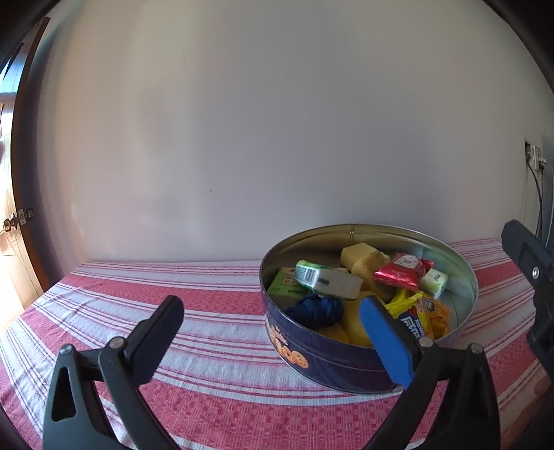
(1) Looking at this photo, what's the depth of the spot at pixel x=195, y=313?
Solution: 10.3 inches
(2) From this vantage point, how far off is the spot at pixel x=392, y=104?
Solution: 10.9 inches
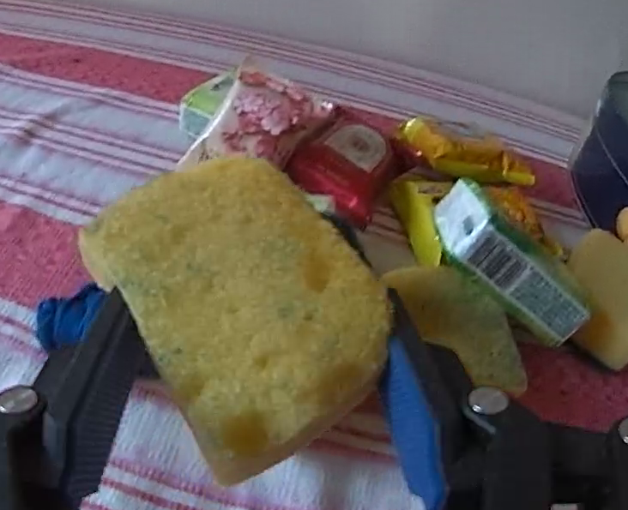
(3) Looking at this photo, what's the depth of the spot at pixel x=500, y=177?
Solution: 11.0 inches
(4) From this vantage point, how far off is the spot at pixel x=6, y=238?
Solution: 8.3 inches
